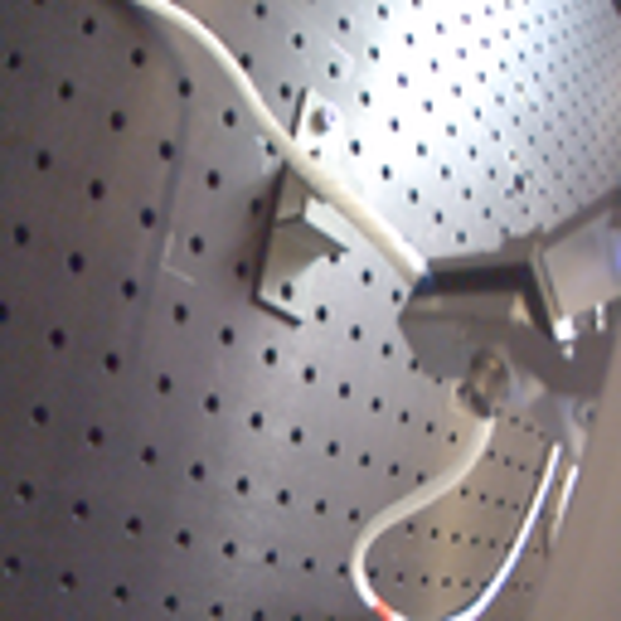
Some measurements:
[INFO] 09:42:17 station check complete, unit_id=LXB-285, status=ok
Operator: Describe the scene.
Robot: A metal surface covered in a regular grid of dark holes fills most of the view. A grey metal bracket sits on it, and pale cables run to a grey device on the right. A plain brownish surface fills the lower right corner.
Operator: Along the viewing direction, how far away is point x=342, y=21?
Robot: around 0.274 metres
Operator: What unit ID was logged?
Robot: LXB-285
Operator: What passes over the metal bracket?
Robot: A pale cable passes over the metal bracket.
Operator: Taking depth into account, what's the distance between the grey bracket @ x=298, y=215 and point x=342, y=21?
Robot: around 0.108 metres
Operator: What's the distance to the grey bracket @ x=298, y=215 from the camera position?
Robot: around 0.225 metres
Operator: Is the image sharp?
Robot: No, the image is soft and somewhat blurry.
